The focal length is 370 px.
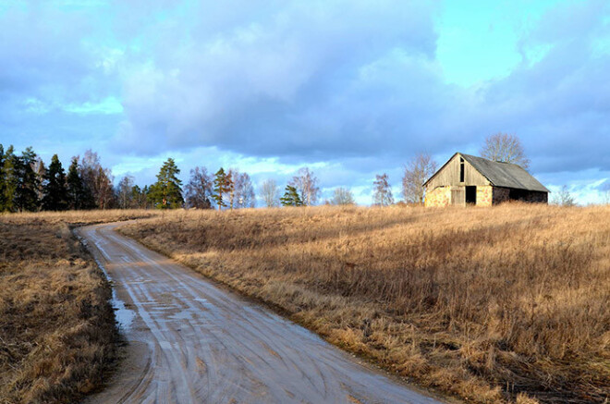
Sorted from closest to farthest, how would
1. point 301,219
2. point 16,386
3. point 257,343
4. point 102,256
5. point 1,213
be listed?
point 16,386 → point 257,343 → point 102,256 → point 301,219 → point 1,213

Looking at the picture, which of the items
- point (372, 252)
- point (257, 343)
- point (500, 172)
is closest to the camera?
point (257, 343)

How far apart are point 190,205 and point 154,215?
116 feet

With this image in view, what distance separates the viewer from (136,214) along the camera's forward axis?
151 ft

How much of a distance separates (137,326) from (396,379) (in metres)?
5.69

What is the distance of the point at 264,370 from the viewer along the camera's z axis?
18.5 feet

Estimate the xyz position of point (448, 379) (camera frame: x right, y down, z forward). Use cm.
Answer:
(203, 251, 523)

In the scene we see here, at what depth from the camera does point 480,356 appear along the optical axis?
19.2 feet

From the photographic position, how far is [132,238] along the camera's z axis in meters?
26.8

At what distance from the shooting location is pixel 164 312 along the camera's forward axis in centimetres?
930

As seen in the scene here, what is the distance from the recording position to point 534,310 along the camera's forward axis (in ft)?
25.3

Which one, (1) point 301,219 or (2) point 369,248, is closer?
(2) point 369,248

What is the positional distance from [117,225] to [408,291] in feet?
110

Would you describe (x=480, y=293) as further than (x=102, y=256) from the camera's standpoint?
No

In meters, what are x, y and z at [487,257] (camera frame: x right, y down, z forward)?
(6.11, 1.86, 12.41)

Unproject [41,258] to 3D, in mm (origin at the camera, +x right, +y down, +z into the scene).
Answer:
(-11350, 2425, 15938)

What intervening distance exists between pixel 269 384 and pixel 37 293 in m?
8.29

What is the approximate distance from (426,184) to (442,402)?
38394 mm

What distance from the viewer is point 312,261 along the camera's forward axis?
561 inches

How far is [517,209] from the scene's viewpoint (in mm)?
26922

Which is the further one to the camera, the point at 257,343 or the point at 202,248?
the point at 202,248

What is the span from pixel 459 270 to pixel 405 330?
16.6ft

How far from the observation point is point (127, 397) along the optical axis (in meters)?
4.82
